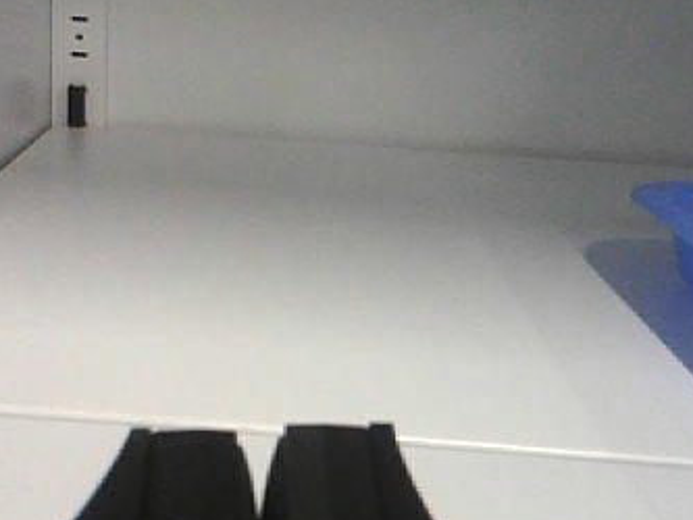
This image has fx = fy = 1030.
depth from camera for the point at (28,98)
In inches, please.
approximately 20.1 inches
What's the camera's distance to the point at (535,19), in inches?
approximately 22.7 inches
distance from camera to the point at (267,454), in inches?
approximately 9.5 inches
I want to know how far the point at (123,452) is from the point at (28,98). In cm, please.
approximately 44.0 centimetres
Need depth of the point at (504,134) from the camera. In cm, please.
approximately 59.5 centimetres
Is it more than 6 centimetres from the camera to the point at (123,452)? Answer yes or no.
yes
